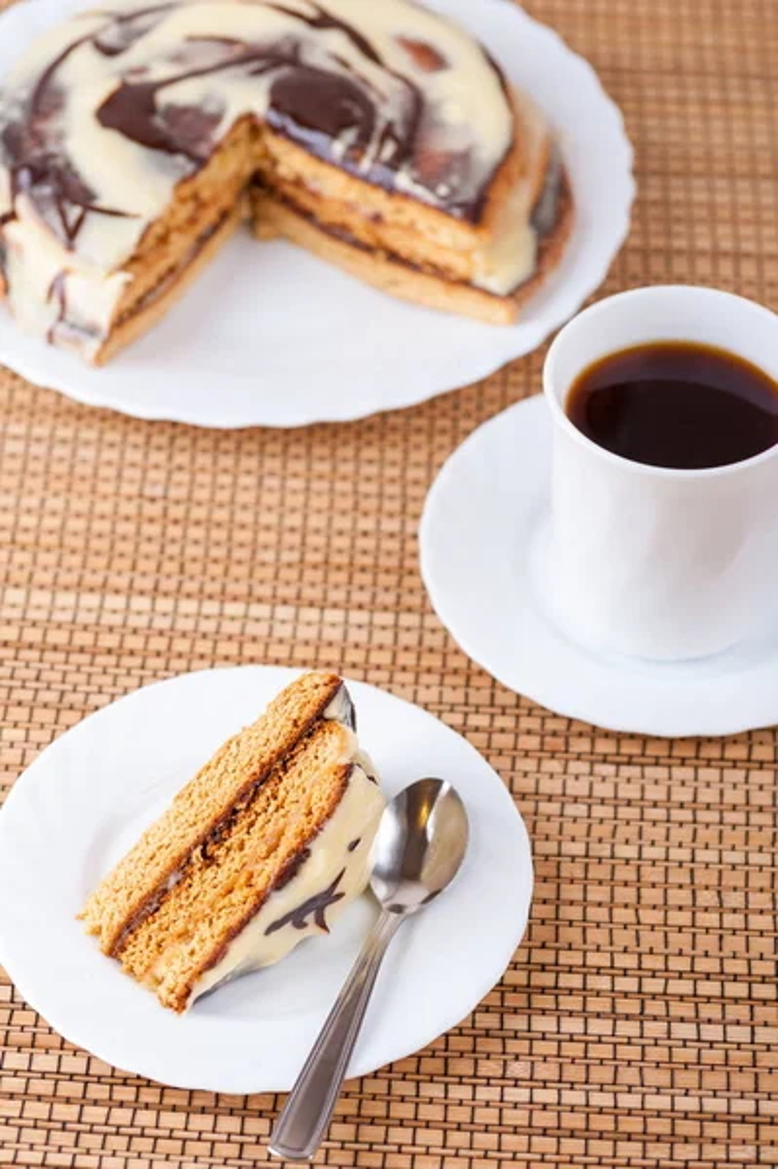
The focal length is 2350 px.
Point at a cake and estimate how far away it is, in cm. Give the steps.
Location: (248, 852)
Edge pixels: (135, 977), (353, 712)
Size in the image = √((353 - 135)² + (977 - 712)²) = 343 px
True size ≈ 10.5 cm
Depth = focal length · true size / size in the image = 2350 · 10.5 / 343 = 71.9 cm
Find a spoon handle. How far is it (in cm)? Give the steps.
Location: (332, 1055)
Edge pixels: (287, 1160), (390, 914)
Size in the image = √((390 - 287)² + (1160 - 914)²) = 267 px
True size ≈ 7.7 cm
Depth = focal length · true size / size in the image = 2350 · 7.7 / 267 = 67.8 cm
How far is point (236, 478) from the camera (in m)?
0.901
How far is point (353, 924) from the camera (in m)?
0.722
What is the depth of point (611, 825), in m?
0.780
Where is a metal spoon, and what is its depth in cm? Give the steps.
Location: (402, 893)
Edge pixels: (285, 1158), (445, 784)
Size in the image = √((445 - 285)² + (1158 - 784)²) = 407 px
True size ≈ 12.5 cm
Depth = focal length · true size / size in the image = 2350 · 12.5 / 407 = 72.2 cm
